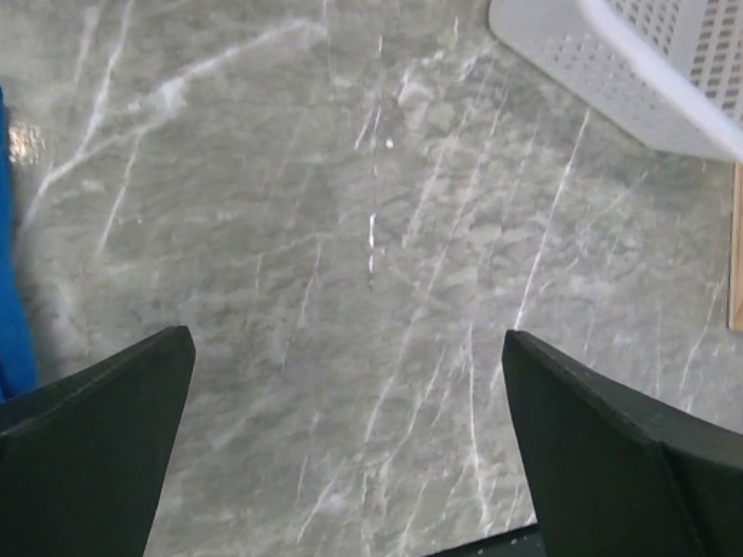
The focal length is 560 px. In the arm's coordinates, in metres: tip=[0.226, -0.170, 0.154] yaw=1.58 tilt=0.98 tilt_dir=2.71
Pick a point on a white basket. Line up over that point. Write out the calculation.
White basket: pixel (682, 30)
Spot straight below the gripper: (196, 299)
Gap right in the image: about 0.378 m
Gap up in the image: about 0.208 m
Image right, in the arm's axes = (cos(yaw), sin(yaw)) = (cos(1.58), sin(1.58)) = (-0.009, 1.000)
Image up, in the arm's axes = (-sin(yaw), cos(yaw)) = (-1.000, -0.009)
Move = gap right * image right + gap up * image up = 0.378 * (-0.009, 1.000) + 0.208 * (-1.000, -0.009) = (-0.211, 0.376) m
Goal = tip + move = (0.226, -0.170) + (-0.211, 0.376) = (0.015, 0.206) m
Length of the move = sqrt((-0.211)^2 + 0.376^2) = 0.431 m
Already lined up (within 0.02 m)? 0.431 >= 0.02, so no
